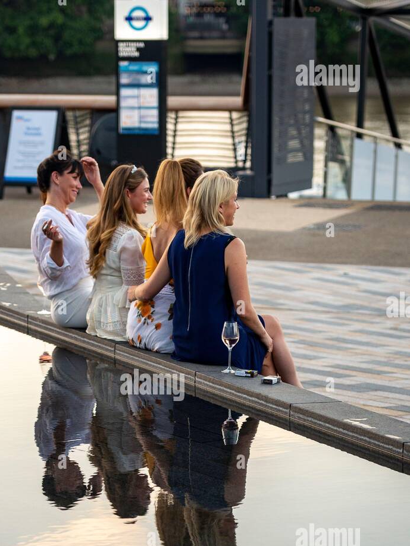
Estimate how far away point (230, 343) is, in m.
6.617
